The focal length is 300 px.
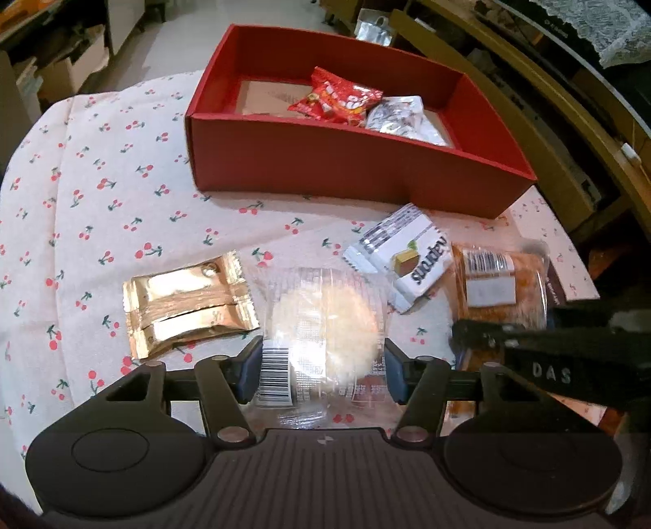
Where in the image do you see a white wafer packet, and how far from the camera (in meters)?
(401, 254), 0.205 meters

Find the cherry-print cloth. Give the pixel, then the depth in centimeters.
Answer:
[102, 171], 19.6 centimeters

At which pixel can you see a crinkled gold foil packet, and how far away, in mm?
[189, 303], 165 mm

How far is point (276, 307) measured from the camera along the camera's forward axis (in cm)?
14.5

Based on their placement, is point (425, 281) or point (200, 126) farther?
point (425, 281)

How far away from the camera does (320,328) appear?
0.461 ft

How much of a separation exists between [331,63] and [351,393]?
32.8 cm

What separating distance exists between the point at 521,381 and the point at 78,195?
298 mm

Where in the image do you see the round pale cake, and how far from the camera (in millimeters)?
(324, 322), 142 millimeters

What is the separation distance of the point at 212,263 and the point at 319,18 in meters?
1.727

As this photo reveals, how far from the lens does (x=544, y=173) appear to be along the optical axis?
355 mm

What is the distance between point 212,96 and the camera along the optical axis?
0.642ft

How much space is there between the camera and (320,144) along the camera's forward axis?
181mm

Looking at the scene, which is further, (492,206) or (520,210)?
(520,210)

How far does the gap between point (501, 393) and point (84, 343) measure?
214 millimetres

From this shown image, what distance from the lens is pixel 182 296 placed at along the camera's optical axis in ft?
0.549

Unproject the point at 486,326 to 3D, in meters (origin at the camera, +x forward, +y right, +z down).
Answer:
(0.163, 0.096, 0.031)

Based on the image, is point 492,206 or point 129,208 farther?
point 492,206

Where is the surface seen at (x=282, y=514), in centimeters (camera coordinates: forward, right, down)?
(3.8, -0.7, 3.9)

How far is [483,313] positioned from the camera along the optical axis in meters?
0.184

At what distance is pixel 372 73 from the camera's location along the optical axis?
297mm
